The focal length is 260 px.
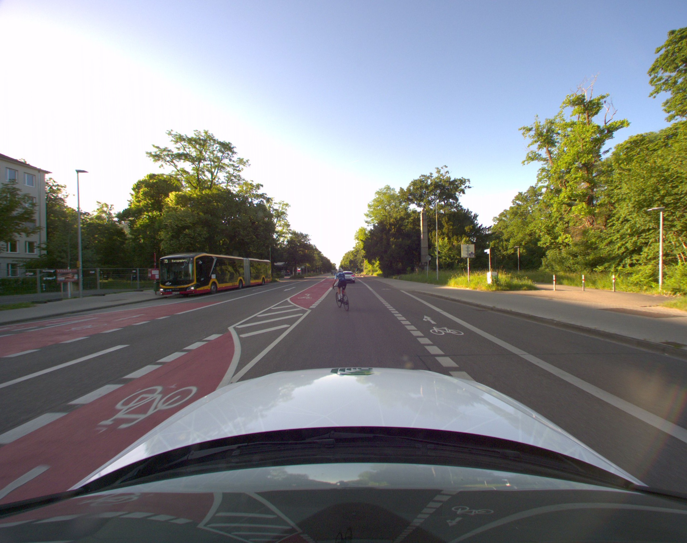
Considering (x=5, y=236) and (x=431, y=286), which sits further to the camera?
(x=431, y=286)

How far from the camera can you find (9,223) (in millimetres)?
11892

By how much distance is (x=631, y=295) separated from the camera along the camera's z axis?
12693 millimetres

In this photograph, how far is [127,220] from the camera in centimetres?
4123

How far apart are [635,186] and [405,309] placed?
1786 cm

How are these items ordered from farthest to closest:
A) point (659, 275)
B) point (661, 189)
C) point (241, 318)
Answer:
point (659, 275) → point (661, 189) → point (241, 318)

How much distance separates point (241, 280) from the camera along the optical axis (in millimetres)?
26181

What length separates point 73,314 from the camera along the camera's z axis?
11561 mm

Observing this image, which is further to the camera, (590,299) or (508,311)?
(590,299)

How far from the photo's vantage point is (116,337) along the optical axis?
6357mm

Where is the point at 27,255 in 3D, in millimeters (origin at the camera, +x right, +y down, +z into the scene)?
(-45670, -2041, 36607)

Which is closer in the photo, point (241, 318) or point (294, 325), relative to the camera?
point (294, 325)

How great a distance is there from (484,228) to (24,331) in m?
49.8

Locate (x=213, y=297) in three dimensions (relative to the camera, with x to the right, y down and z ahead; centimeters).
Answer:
(-916, 183, 1743)

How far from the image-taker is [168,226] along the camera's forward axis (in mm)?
34103

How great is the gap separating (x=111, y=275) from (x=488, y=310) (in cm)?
10040

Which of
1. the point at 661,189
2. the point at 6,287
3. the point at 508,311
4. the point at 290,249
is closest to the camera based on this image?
the point at 508,311

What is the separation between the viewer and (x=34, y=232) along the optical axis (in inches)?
528

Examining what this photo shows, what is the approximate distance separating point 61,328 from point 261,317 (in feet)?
20.2

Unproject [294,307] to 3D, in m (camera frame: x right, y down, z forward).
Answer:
(-2.32, 1.58, 11.06)

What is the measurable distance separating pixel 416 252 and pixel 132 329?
4957 cm

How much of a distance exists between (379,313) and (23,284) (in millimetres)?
43173

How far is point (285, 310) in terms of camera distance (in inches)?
395
